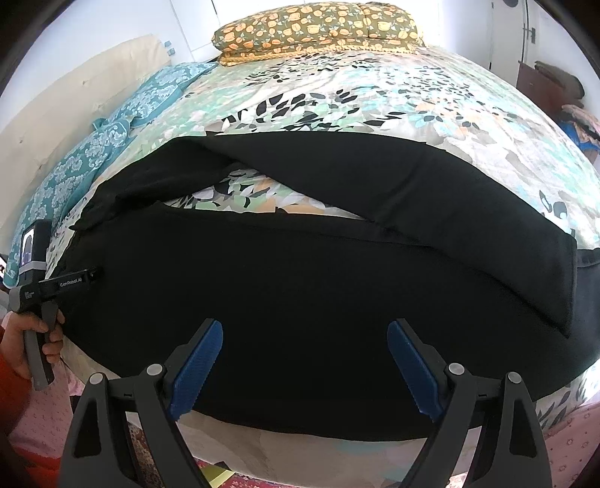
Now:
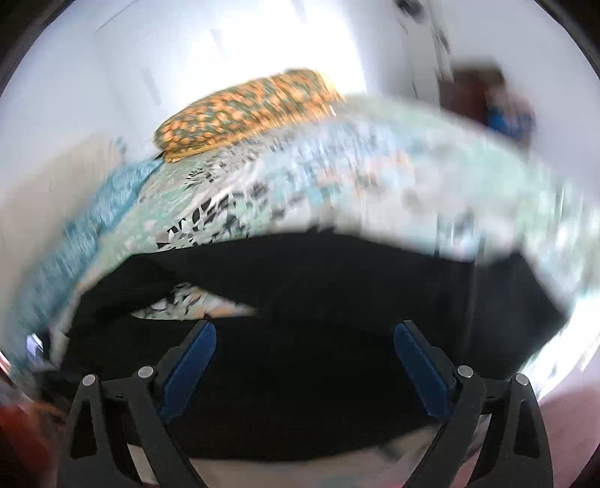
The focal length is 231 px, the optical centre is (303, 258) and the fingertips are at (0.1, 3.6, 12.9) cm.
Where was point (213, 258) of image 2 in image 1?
[298, 145]
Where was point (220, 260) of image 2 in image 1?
[310, 148]
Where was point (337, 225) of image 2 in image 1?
[446, 150]
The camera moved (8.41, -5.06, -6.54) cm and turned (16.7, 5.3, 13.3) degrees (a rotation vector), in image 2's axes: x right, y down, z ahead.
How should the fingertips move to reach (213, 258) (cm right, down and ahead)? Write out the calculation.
In image 1: (298, 145)
Lens distortion: small
Corrected for the turn = (298, 145) rotated by (-16.7, -5.3, -13.3) degrees = (261, 225)
Disparity in x = 261 - 213 = 48 px
Pixels from centre = 261 - 303 = -42 px
Depth = (focal length · move right - pixels from centre · move ahead) / disparity = (231 · 8.41 - (-42) · (-6.54)) / 48 = (1942.71 - 274.68) / 48 = 1668.03 / 48 = 34.8 cm
Right of the camera ≈ -14.3 cm
Down from the camera ≈ 0.0 cm
Offset = (right, down, depth) - fingertips = (-14.3, 0.0, 34.8) - (0.1, 3.6, 12.9) = (-14.4, -3.6, 21.9) cm
Between the fingers? no
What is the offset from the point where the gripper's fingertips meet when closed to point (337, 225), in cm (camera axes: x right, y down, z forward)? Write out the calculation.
In image 1: (446, 150)
Lens distortion: too large to triangulate
Depth ≈ 35.4 cm
Right of the camera ≈ 5.4 cm
Down from the camera ≈ -5.0 cm
Offset = (right, down, depth) - fingertips = (5.4, -5.0, 35.4) - (0.1, 3.6, 12.9) = (5.3, -8.6, 22.5) cm
Between the fingers? no
